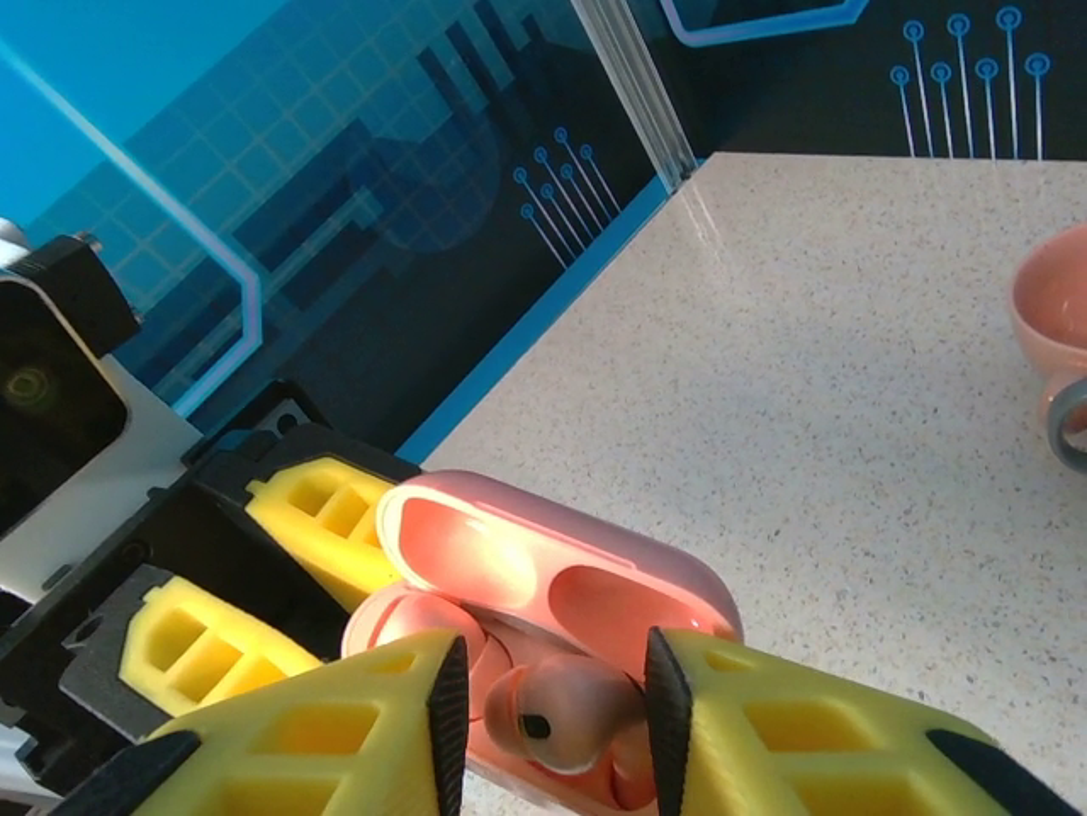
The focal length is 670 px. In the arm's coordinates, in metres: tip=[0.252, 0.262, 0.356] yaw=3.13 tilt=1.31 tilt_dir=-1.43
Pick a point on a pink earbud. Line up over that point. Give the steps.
Pink earbud: pixel (568, 709)
Going straight down, the gripper lands at: (560, 665)
Gap right in the picture ≈ 0.001 m
Gap up in the picture ≈ -0.006 m
Picture right, in the arm's axes = (cos(yaw), sin(yaw)) = (cos(3.13), sin(3.13)) = (-1.000, 0.012)
Picture up, in the arm's axes = (-sin(yaw), cos(yaw)) = (-0.012, -1.000)
Move = gap right × picture right + gap up × picture up = 0.001 × (-1.000, 0.012) + (-0.006) × (-0.012, -1.000) = (-0.001, 0.006) m
Target = tip + move = (0.252, 0.262) + (-0.001, 0.006) = (0.251, 0.268) m
Distance to move = √((-0.001)² + 0.006²) = 0.006 m
Lined up already (within 0.02 m)? 0.006 < 0.02, so yes
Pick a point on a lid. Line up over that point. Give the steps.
Lid: pixel (466, 536)
Going straight down, the gripper lands at: (560, 665)
Gap right in the picture ≈ -0.010 m
Gap up in the picture ≈ 0.019 m
Picture right, in the arm's axes = (cos(yaw), sin(yaw)) = (cos(3.13), sin(3.13)) = (-1.000, 0.012)
Picture up, in the arm's axes = (-sin(yaw), cos(yaw)) = (-0.012, -1.000)
Move = gap right × picture right + gap up × picture up = -0.010 × (-1.000, 0.012) + 0.019 × (-0.012, -1.000) = (0.010, -0.019) m
Target = tip + move = (0.252, 0.262) + (0.010, -0.019) = (0.262, 0.243) m
Distance to move = √(0.010² + (-0.019)²) = 0.021 m
Lined up already (within 0.02 m)? 0.021 ≥ 0.02, so no
